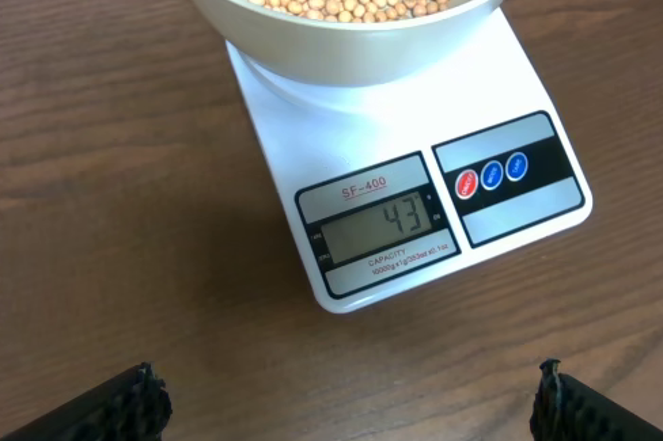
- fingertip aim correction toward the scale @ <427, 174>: Right: 1.5 inches and up: 0.2 inches
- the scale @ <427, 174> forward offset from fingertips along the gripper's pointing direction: 5.6 inches
